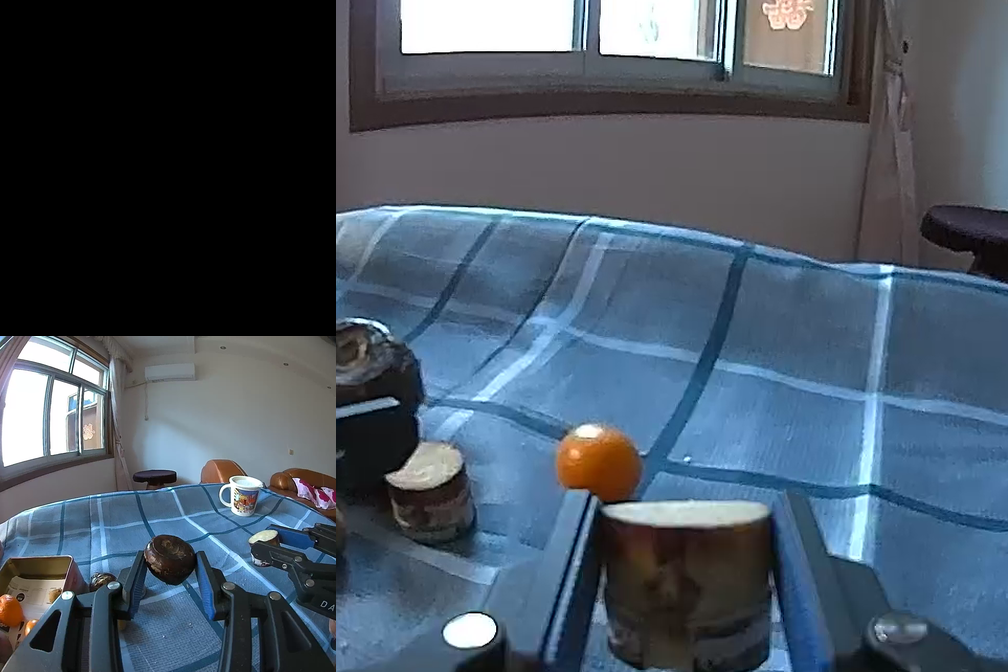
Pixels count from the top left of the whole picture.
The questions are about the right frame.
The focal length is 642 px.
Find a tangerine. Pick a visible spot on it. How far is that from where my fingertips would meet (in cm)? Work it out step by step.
Where the fingertips would meet: at (686, 522), depth ≈ 12.9 cm
Tangerine: at (598, 460), depth ≈ 26.2 cm
Forward = object depth − fingertip depth = 26.2 − 12.9 = 13.3 cm
Right of the fingertips ≈ -3.5 cm
Down from the fingertips ≈ 1.1 cm
Distance = √(forward² + right² + down²) = √(13.3² + (-3.5)² + 1.1²) = 13.8 cm
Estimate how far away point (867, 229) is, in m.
2.451
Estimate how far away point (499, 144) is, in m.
1.360
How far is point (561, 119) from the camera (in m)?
1.445
